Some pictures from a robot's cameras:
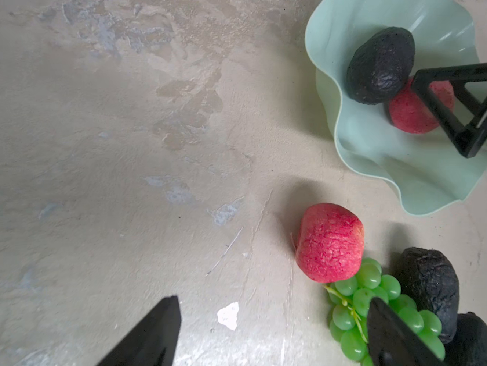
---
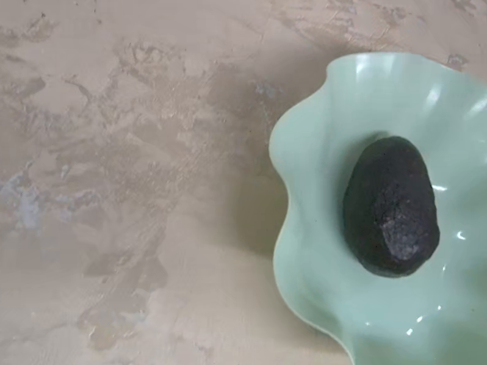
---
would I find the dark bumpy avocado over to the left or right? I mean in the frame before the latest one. right
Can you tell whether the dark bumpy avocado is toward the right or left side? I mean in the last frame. right
